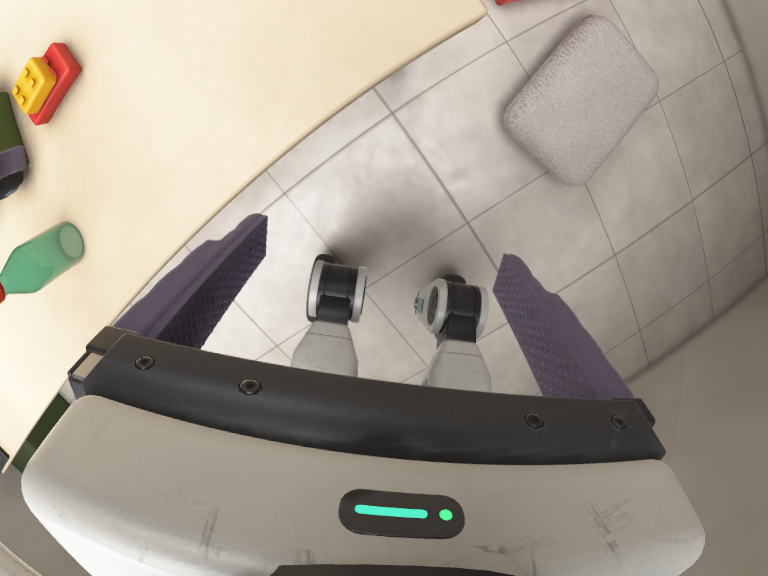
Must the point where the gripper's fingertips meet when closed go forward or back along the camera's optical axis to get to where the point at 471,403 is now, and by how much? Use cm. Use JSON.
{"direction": "back", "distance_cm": 13.0}

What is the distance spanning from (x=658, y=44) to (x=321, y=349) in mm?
1362

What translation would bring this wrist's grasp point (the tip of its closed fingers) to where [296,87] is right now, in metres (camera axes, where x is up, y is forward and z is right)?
(0.188, 0.148, -0.090)

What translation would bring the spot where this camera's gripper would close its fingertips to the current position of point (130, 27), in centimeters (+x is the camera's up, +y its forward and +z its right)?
(28.4, 10.2, -29.4)

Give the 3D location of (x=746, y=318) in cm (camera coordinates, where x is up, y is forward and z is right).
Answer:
(-13.5, 118.1, 160.9)

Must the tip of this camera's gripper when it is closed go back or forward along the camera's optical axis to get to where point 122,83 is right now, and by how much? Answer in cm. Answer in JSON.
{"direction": "forward", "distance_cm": 13.2}

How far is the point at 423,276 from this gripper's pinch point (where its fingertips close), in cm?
104.5

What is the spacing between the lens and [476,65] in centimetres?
94.7

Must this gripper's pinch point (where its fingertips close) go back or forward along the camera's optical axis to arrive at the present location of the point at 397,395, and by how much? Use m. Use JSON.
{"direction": "back", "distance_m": 0.131}

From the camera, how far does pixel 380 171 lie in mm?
1094

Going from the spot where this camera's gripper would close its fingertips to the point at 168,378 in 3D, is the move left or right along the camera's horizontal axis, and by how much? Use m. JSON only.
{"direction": "left", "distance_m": 0.043}

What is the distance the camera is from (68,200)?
1.318 feet

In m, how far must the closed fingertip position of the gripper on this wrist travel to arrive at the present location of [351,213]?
0.97

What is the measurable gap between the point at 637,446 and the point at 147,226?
0.51 metres

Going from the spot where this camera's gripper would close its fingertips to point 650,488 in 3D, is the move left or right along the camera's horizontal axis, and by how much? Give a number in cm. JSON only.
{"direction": "right", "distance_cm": 5.3}

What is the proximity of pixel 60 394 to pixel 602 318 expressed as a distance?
2706mm

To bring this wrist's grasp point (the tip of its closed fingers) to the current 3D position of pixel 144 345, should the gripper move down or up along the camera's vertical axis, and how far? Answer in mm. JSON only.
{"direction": "down", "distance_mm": 31}

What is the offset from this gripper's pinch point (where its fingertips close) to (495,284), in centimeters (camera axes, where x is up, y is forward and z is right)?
(-1.7, 0.3, 6.2)

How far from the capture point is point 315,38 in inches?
13.07

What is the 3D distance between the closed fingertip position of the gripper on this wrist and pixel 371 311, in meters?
1.10
